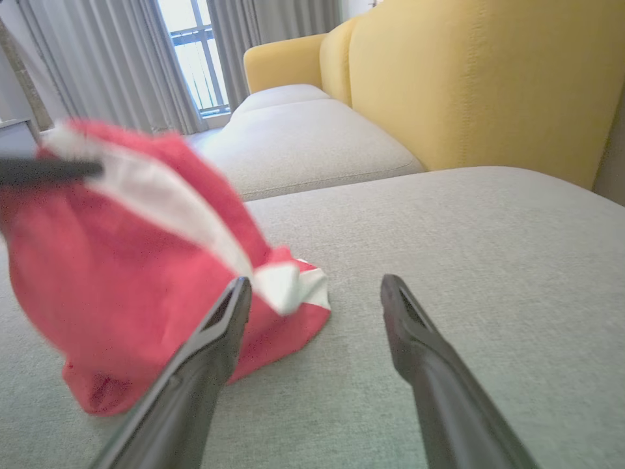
Need to know the nearer one: point x=302, y=105 or the garment near x=109, y=260.
Answer: The garment near x=109, y=260 is nearer.
From the grey cushion near x=480, y=260, how far is the garment near x=109, y=260?
Answer: Roughly 0.263 meters.
What distance is the grey cushion near x=480, y=260 from the camera at?
Answer: Depth: 0.262 meters.
